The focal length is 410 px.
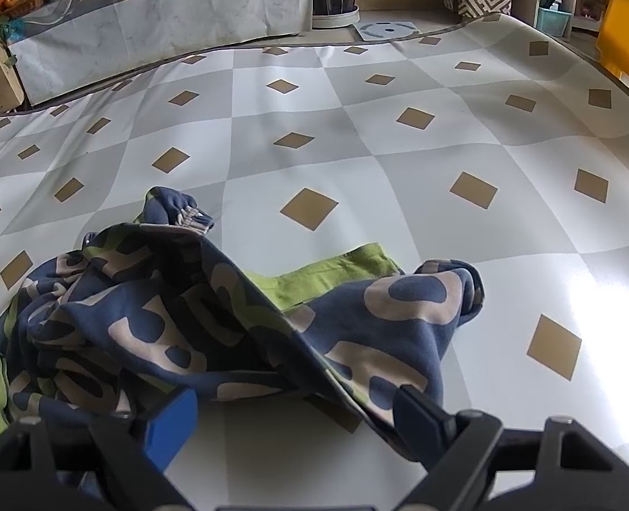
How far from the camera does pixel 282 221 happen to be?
39.3 cm

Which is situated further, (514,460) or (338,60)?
(338,60)

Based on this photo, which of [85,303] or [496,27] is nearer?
[85,303]

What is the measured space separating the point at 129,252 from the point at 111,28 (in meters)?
1.480

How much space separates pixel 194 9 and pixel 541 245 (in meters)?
1.532

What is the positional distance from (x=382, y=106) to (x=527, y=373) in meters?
0.455

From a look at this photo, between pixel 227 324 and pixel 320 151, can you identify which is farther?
pixel 320 151

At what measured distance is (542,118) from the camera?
0.515m

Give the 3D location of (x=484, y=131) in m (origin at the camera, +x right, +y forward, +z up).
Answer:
(0.227, 0.508, 0.169)

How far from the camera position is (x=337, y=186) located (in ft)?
1.395

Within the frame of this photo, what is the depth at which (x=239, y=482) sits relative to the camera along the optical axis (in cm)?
23.9

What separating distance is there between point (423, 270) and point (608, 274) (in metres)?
0.214

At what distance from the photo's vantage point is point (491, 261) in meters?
0.347

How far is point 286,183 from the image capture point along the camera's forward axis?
1.438 feet

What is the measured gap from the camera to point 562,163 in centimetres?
45.3

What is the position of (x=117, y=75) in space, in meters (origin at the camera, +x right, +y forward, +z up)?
(-0.794, 1.458, 0.760)

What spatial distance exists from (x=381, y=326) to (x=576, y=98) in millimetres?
590

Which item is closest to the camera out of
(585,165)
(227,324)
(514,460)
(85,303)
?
(514,460)

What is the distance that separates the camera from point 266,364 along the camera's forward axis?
10.94 inches

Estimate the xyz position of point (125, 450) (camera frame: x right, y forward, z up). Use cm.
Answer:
(-3.7, 6.9, -3.8)

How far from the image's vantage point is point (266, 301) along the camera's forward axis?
24.1 cm

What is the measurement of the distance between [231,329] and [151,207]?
0.151m

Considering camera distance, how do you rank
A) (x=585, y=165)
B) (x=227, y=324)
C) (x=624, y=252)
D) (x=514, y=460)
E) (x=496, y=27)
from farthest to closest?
(x=496, y=27)
(x=585, y=165)
(x=624, y=252)
(x=227, y=324)
(x=514, y=460)
